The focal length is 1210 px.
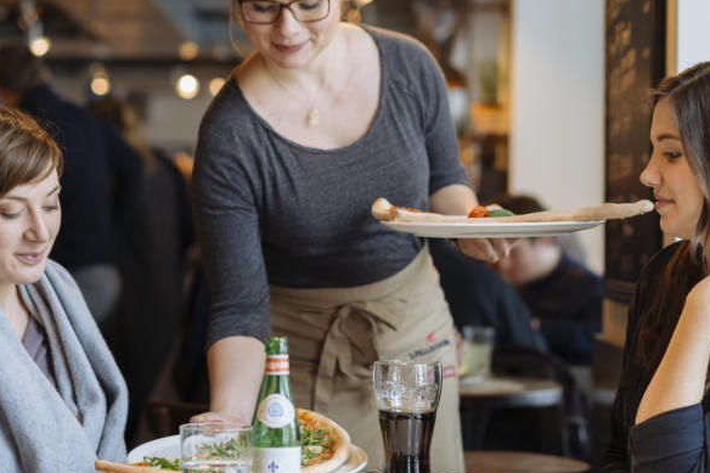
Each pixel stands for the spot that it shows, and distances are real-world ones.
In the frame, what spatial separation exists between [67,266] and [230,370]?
283cm

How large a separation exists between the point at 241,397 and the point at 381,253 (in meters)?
0.41

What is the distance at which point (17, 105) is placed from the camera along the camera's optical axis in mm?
4644

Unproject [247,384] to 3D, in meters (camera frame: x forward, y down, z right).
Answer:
(2.23, 0.28, -0.20)

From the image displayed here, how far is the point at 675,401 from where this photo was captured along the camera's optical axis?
1676 mm

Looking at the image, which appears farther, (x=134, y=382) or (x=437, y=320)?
(x=134, y=382)

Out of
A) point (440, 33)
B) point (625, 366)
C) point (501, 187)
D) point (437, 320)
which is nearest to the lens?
point (625, 366)

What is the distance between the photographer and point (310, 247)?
2358 millimetres

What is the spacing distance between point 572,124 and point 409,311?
434 centimetres

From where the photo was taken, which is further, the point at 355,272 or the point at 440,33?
the point at 440,33

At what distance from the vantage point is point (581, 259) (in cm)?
571

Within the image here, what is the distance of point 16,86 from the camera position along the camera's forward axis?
185 inches

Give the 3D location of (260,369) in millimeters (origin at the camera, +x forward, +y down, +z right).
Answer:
(2275, 250, -178)

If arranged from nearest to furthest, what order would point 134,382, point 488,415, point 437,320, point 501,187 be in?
point 437,320 → point 488,415 → point 134,382 → point 501,187

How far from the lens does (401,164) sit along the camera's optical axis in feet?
7.80

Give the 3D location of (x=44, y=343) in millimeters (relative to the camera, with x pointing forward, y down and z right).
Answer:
(2090, 187, -543)

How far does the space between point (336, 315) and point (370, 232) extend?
0.18 meters

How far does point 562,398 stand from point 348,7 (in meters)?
2.01

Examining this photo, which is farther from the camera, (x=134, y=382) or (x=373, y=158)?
(x=134, y=382)

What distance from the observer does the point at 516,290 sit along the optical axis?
5108mm

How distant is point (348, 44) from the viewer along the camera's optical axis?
2.42 meters

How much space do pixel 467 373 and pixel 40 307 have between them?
7.05 feet

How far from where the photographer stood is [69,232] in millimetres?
4893
